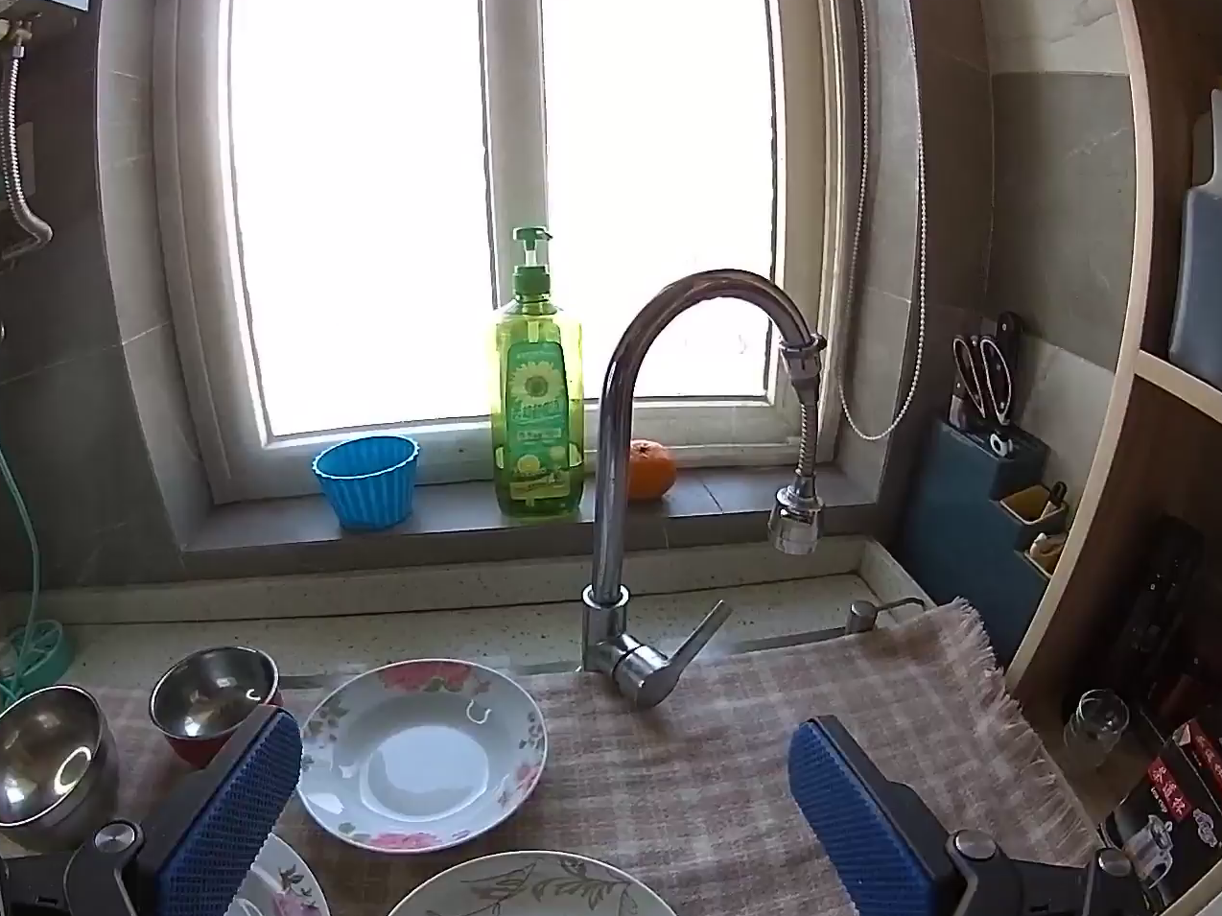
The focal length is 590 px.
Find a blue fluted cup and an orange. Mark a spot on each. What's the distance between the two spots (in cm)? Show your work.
Blue fluted cup: at (366, 480), depth ≈ 55.2 cm
Orange: at (651, 470), depth ≈ 59.9 cm
Offset across the image ≈ 28.2 cm
Depth offset = 59.9 - 55.2 = 4.7 cm
Total distance = sqrt(offset across the image^2 + depth offset^2) = sqrt(28.2^2 + 4.7^2) = 28.6 cm
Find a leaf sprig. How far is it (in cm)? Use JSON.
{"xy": [593, 887], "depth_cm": 30.8}
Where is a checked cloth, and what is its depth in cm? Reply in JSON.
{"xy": [731, 804], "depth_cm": 37.0}
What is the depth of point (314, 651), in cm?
56.4
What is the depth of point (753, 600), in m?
0.61
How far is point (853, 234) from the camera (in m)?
0.54
